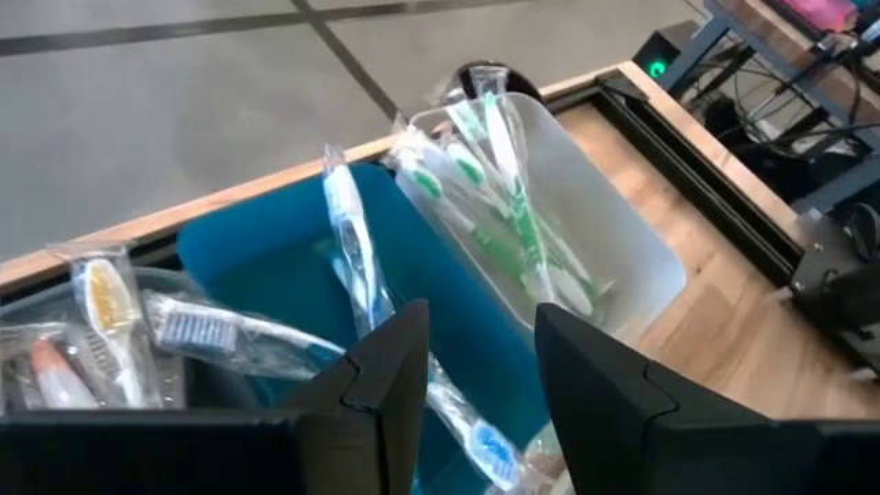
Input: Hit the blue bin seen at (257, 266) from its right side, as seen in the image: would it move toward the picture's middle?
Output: no
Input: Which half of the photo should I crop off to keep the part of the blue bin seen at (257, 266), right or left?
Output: right
